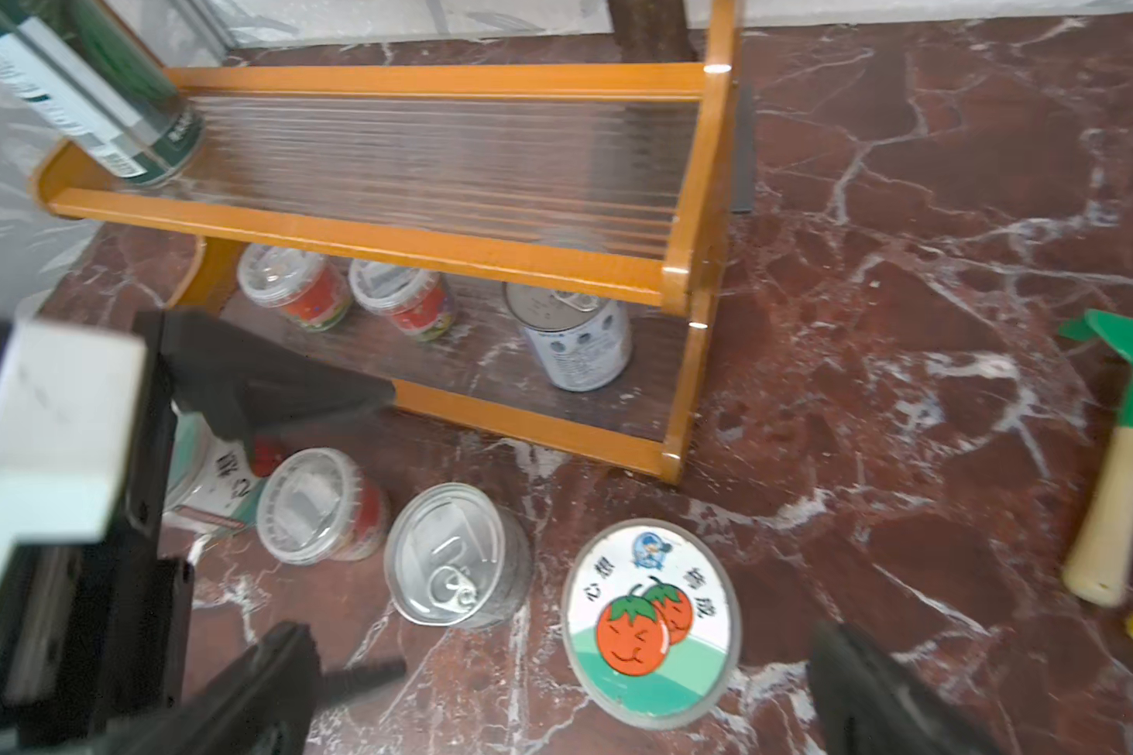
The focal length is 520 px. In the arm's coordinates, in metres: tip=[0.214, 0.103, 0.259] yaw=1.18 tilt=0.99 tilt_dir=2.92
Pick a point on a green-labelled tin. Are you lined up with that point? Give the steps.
Green-labelled tin: at (32, 27)
Where the gripper would land, going straight down: (655, 652)
Gap right in the picture ≈ -0.314 m
Gap up in the picture ≈ 0.289 m
Picture right, in the arm's axes = (cos(yaw), sin(yaw)) = (cos(1.18), sin(1.18)) = (0.381, 0.925)
Picture up, in the arm's axes = (-sin(yaw), cos(yaw)) = (-0.925, 0.381)
Move = gap right × picture right + gap up × picture up = -0.314 × (0.381, 0.925) + 0.289 × (-0.925, 0.381) = (-0.387, -0.180) m
New position = tip + move = (0.214, 0.103) + (-0.387, -0.180) = (-0.173, -0.077) m
Length of the move = √((-0.387)² + (-0.180)²) = 0.427 m
Lined up (within 0.02 m)? 0.427 ≥ 0.02, so no
